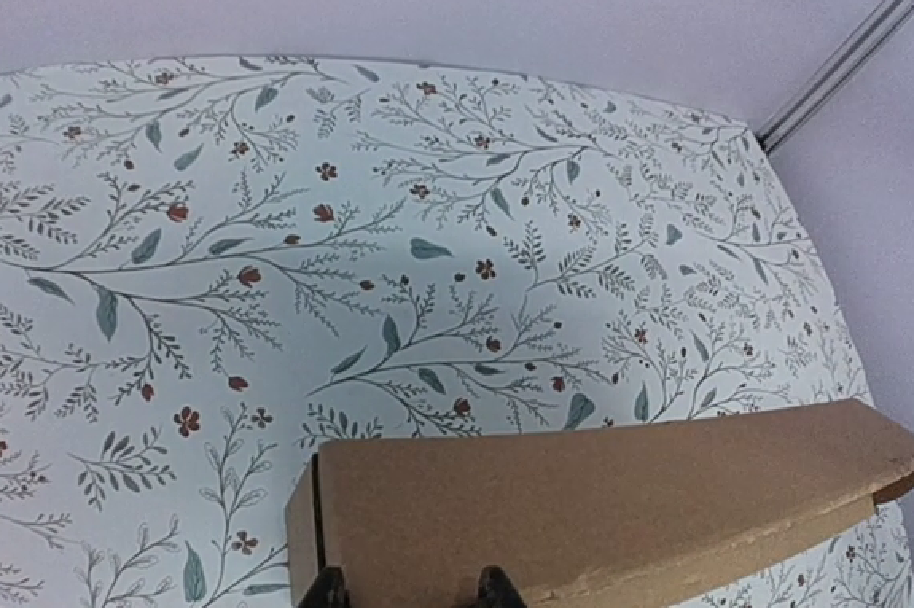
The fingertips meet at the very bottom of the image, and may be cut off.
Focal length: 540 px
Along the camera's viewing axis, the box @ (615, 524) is 11.8 centimetres out.
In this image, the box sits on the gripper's right.
